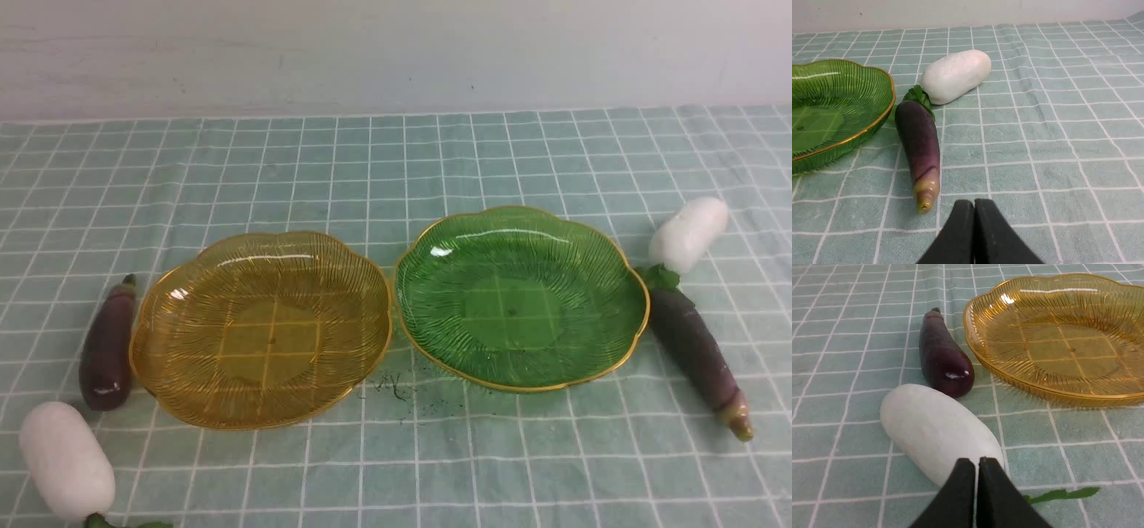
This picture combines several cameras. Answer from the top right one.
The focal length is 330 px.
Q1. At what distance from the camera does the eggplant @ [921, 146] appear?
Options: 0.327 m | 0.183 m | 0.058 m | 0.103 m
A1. 0.327 m

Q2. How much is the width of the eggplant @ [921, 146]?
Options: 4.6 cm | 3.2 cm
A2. 3.2 cm

